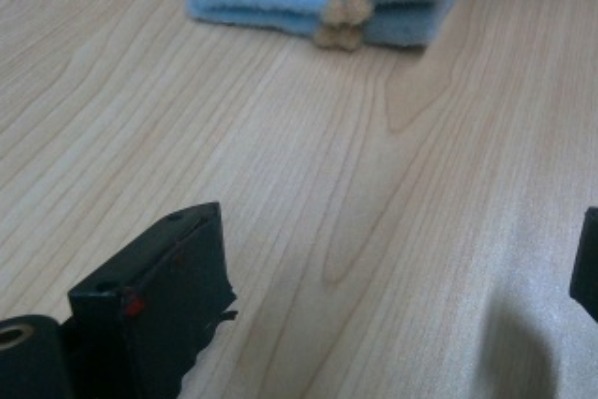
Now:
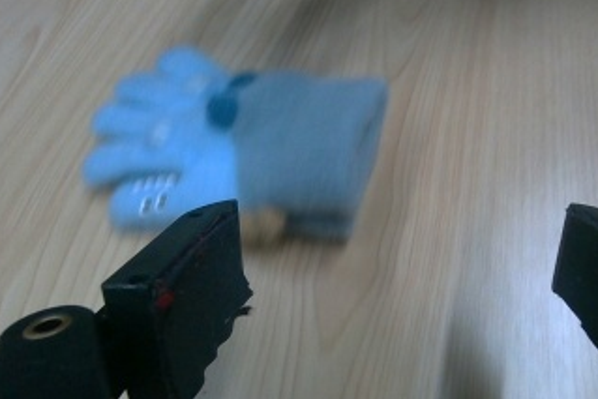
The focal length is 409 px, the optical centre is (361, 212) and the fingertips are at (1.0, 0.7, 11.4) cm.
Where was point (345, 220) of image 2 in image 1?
[434, 8]
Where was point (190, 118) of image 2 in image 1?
out of view
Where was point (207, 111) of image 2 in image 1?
out of view
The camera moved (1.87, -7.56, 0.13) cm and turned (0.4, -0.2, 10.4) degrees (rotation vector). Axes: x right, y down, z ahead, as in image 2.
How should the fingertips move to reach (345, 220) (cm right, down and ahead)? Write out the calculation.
In image 1: (434, 8)
Lens distortion: small
With the camera's turn undone = (434, 8) rotated by (-0.4, 0.2, -10.4) degrees = (398, 2)
Shift in y = 2 - 220 = -218 px
Pixels from centre = 2 - 212 = -210 px
Depth = (focal length * move down - pixels from centre * move ahead) / shift = (409 * (-7.56) - (-210) * 0.13) / (-218) = (-3092.04 - (-27.3)) / (-218) = -3064.74 / (-218) = 14.1 cm
Right of the camera = (x - centre x) * depth / focal length = (345 - 361) * 14.1 / 409 = -0.6 cm
Down from the camera = (y - centre y) * depth / focal length = (220 - 212) * 14.1 / 409 = 0.3 cm
From the fingertips = (right, down, depth) - fingertips = (-0.6, 0.3, 14.1) - (1.0, 0.7, 11.4) = (-1.6, -0.4, 2.7) cm
Between the fingers? no
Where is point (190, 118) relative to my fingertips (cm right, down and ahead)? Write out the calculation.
In image 1: out of view, so can't triangulate
Estimated depth ≈ 17.8 cm
Right of the camera = (x - centre x) * depth / focal length = (190 - 361) * 17.8 / 409 = -7.4 cm
Down from the camera = (y - centre y) * depth / focal length = (118 - 212) * 17.8 / 409 = -4.1 cm
From the fingertips = (right, down, depth) - fingertips = (-7.4, -4.1, 17.8) - (1.0, 0.7, 11.4) = (-8.4, -4.8, 6.4) cm
Between the fingers? no
